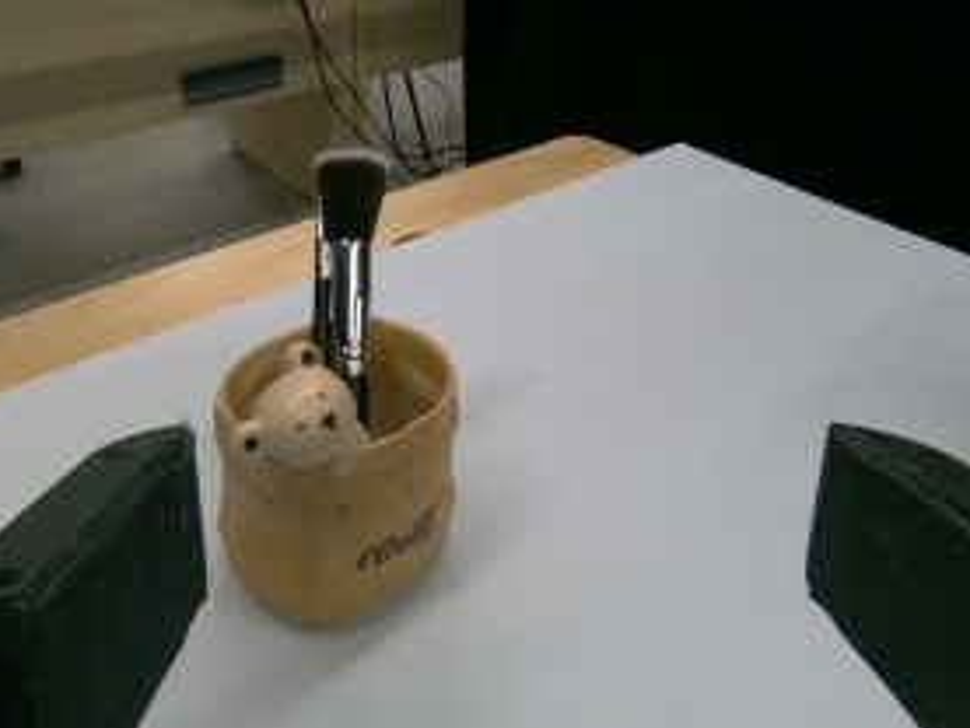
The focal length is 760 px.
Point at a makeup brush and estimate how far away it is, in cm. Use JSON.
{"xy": [351, 169], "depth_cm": 25.3}
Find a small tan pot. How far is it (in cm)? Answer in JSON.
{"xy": [330, 540], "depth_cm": 23.3}
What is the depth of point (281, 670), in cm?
25.0
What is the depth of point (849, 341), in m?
0.404
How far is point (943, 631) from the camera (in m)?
0.077
